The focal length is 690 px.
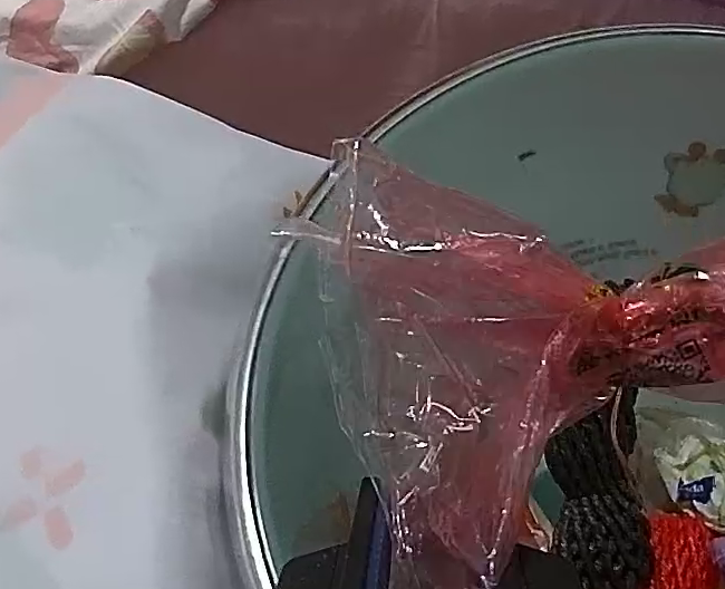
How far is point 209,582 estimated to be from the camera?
10.6 cm

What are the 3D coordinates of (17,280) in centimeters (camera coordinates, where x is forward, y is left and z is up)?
(14.9, 8.2, 0.4)

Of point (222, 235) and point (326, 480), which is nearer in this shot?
point (326, 480)

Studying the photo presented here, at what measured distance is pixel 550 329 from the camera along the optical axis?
116 mm

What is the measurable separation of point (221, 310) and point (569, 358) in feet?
0.250

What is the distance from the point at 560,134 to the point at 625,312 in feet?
0.348

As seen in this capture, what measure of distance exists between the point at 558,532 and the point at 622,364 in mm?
151

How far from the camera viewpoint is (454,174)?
193mm

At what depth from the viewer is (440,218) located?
127mm

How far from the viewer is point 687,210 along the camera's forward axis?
223mm

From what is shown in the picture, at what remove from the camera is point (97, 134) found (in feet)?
0.602

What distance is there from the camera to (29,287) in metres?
0.147

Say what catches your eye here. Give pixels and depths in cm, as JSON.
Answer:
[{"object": "red plastic bag", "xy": [601, 332], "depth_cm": 11.5}]

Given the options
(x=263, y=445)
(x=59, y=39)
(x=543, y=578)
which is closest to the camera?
(x=543, y=578)

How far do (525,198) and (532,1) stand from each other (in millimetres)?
415

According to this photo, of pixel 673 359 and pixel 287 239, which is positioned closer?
pixel 673 359

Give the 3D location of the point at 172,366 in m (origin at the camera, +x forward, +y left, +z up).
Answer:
(0.132, 0.038, -0.014)

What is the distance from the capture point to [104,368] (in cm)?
13.0
